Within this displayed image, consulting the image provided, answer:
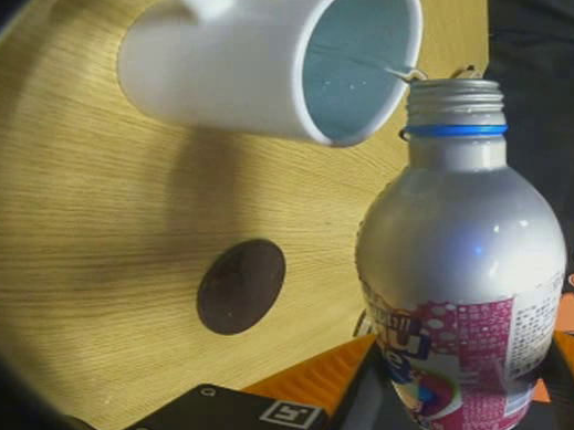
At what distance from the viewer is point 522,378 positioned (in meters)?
0.090

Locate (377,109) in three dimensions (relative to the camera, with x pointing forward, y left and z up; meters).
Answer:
(0.118, -0.030, 0.043)

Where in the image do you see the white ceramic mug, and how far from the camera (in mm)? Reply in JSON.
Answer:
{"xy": [268, 55], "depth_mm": 78}

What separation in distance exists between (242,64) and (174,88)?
0.035 meters

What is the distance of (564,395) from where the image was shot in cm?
7.3

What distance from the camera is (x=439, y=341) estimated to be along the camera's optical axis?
88mm

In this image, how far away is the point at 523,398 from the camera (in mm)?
96

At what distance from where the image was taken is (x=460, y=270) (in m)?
0.078

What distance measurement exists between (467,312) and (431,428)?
0.080 meters

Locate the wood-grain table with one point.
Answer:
(69, 238)

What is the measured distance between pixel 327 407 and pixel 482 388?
51mm

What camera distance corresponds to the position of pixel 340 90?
0.125 m

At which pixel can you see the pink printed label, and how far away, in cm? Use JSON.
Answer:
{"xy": [484, 353], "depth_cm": 8.3}

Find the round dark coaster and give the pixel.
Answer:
(240,286)

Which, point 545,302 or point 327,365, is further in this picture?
point 327,365

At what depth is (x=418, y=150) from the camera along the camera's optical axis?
91 mm

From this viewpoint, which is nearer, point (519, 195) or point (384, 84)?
point (519, 195)

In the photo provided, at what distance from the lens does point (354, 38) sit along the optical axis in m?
0.117

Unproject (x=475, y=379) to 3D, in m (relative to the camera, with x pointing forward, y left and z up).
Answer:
(0.089, -0.052, -0.061)

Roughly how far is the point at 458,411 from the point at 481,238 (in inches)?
3.12
